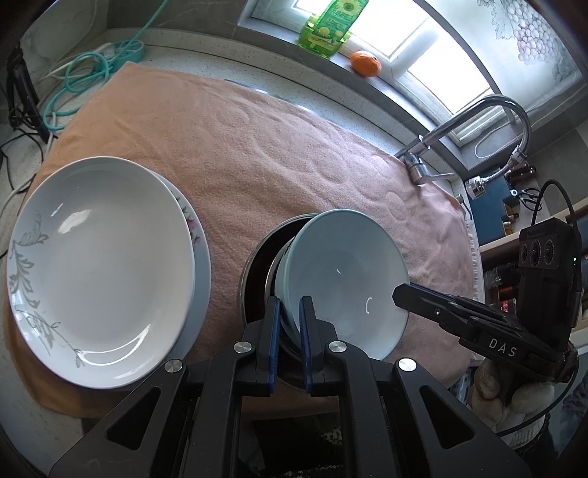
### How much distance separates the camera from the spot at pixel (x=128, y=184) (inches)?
~5.9 in

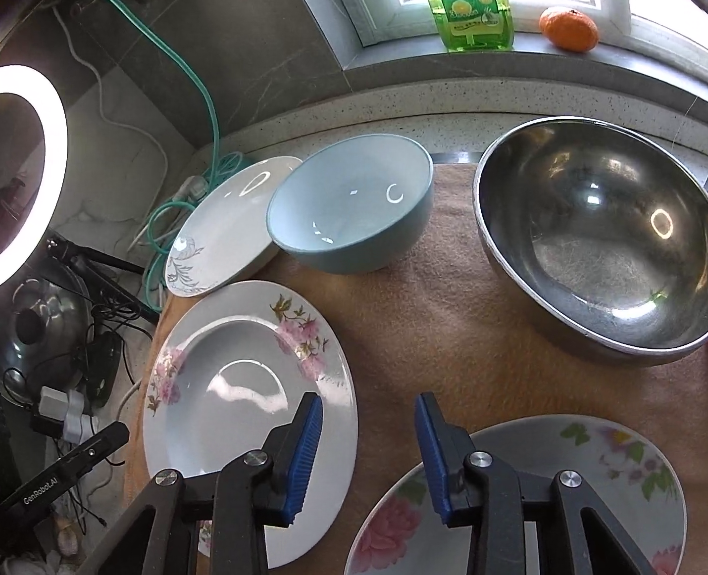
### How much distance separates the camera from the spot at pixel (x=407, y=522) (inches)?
~4.3 in

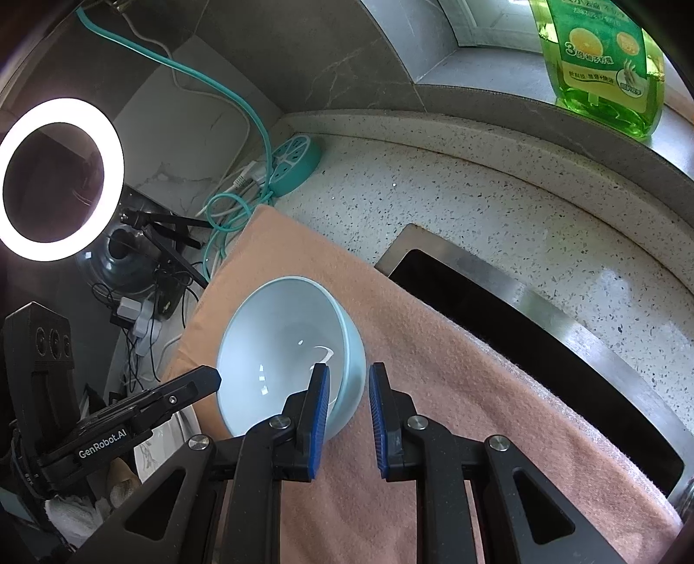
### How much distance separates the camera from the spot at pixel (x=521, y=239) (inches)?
~7.2 in

